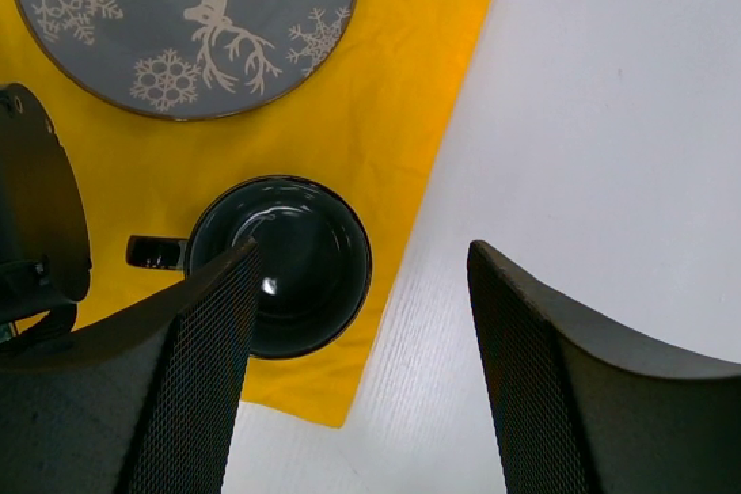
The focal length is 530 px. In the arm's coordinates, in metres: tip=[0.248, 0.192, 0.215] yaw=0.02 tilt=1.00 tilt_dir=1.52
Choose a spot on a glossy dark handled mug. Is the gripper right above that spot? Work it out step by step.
Glossy dark handled mug: pixel (312, 242)
Where the gripper would land: (331, 251)
Gap right in the picture ≈ -0.011 m
Gap up in the picture ≈ 0.006 m
Picture right, in the arm's axes = (cos(yaw), sin(yaw)) = (cos(0.02), sin(0.02)) = (1.000, 0.020)
Picture up, in the arm's axes = (-sin(yaw), cos(yaw)) = (-0.020, 1.000)
Move = gap right × picture right + gap up × picture up = -0.011 × (1.000, 0.020) + 0.006 × (-0.020, 1.000) = (-0.011, 0.006) m
Target = tip + move = (0.248, 0.192) + (-0.011, 0.006) = (0.237, 0.198) m
Length of the move = √((-0.011)² + 0.006²) = 0.013 m
Lined up (within 0.02 m)? 0.013 < 0.02, so yes
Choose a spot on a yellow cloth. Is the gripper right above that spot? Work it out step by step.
Yellow cloth: pixel (361, 129)
Where the gripper would land: (331, 251)
Gap right in the picture ≈ 0.020 m
Gap up in the picture ≈ 0.081 m
Picture right, in the arm's axes = (cos(yaw), sin(yaw)) = (cos(0.02), sin(0.02)) = (1.000, 0.020)
Picture up, in the arm's axes = (-sin(yaw), cos(yaw)) = (-0.020, 1.000)
Move = gap right × picture right + gap up × picture up = 0.020 × (1.000, 0.020) + 0.081 × (-0.020, 1.000) = (0.018, 0.081) m
Target = tip + move = (0.248, 0.192) + (0.018, 0.081) = (0.266, 0.273) m
Length of the move = √(0.018² + 0.081²) = 0.083 m
Lined up (within 0.02 m)? 0.083 ≥ 0.02, so no
